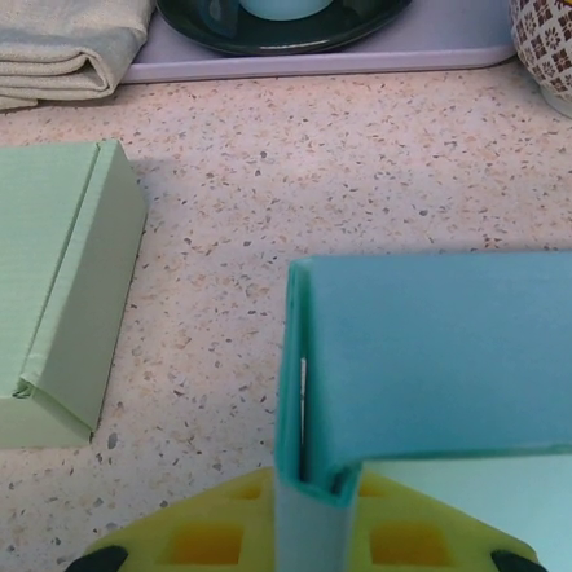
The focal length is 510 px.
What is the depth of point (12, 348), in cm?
14.5
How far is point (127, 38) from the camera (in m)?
0.259
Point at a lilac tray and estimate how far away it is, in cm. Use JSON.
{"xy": [439, 33], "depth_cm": 26.6}
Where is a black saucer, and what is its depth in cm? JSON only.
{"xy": [344, 22], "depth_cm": 26.4}
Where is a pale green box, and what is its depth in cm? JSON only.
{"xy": [13, 242], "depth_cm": 16.6}
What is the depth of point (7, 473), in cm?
16.7
